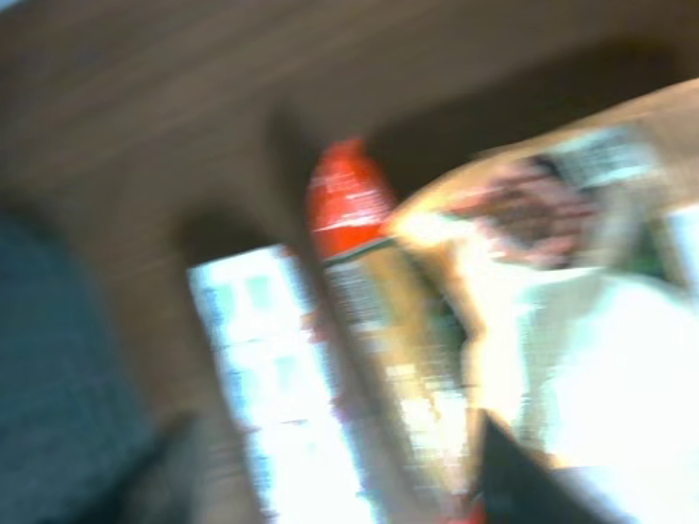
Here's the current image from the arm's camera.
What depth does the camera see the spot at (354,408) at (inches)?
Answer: Approximately 14.0 inches
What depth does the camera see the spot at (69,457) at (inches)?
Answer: Approximately 10.6 inches
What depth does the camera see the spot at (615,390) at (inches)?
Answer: Approximately 10.2 inches
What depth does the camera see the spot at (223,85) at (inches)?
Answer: Approximately 14.2 inches
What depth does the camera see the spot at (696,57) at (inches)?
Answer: Approximately 12.9 inches
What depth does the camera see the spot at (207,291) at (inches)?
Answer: Approximately 11.4 inches
